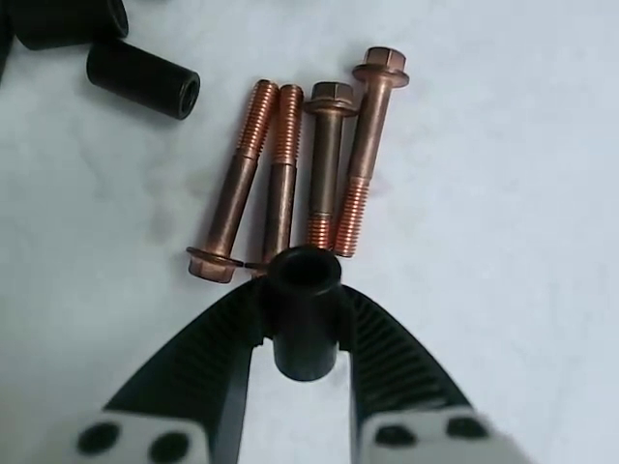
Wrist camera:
Determine whether the held sleeve at (x=305, y=313) is narrower than 1 cm. Answer: no
From where this photo was taken, how far away is the held sleeve at (x=305, y=313)? Tell me briefly. Answer: Roughly 12.1 cm.
